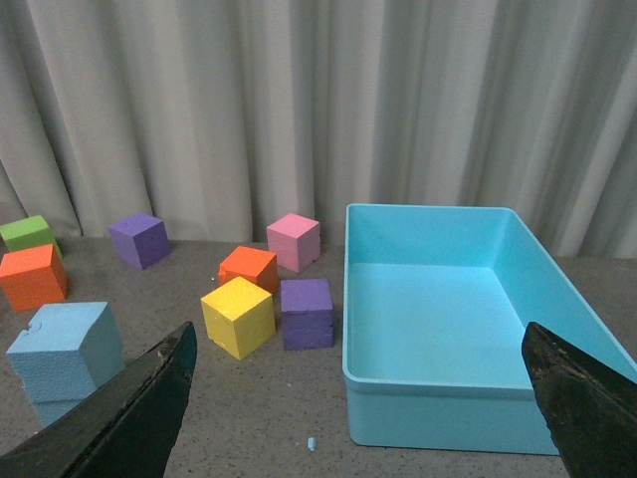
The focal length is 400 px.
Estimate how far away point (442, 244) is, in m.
0.609
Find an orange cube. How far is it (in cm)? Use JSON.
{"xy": [253, 264], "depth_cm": 52.4}
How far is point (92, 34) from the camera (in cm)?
53.8
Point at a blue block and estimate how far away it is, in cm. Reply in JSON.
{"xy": [67, 354], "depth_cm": 32.7}
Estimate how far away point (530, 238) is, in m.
0.509
